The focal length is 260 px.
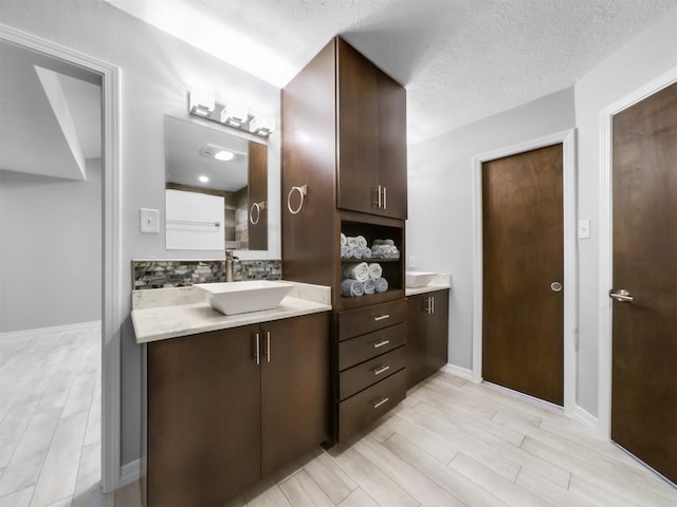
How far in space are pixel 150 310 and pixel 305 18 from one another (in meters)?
1.73

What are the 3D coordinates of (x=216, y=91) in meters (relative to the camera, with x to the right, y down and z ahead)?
(-0.77, -1.02, 1.63)

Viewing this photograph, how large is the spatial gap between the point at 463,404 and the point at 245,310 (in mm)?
1861

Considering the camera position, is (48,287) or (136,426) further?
(48,287)

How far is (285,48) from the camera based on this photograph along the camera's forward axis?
1.58m

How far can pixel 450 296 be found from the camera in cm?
258

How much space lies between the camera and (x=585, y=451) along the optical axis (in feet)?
5.01

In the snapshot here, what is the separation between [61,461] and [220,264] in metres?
1.34

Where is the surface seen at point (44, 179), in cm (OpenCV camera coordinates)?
(-434, -110, 385)

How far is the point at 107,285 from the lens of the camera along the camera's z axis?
1264 mm

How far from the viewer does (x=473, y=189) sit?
2.40 m

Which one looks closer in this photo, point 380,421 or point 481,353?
point 380,421

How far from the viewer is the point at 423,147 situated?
2.82 metres

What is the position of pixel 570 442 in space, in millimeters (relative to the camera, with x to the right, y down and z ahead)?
(1441, 1172, 1612)

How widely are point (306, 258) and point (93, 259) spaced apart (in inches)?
179

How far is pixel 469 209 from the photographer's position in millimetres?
2430

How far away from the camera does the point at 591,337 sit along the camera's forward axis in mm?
1773

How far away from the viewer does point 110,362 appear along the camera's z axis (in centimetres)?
126

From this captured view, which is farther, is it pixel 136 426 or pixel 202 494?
pixel 136 426

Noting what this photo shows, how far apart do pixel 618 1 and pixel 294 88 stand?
69.3 inches

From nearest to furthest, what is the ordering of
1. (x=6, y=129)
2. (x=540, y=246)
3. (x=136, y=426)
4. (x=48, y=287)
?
(x=136, y=426)
(x=540, y=246)
(x=6, y=129)
(x=48, y=287)

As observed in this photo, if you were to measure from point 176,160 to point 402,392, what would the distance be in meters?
2.09

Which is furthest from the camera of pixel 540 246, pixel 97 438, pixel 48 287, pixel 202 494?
pixel 48 287
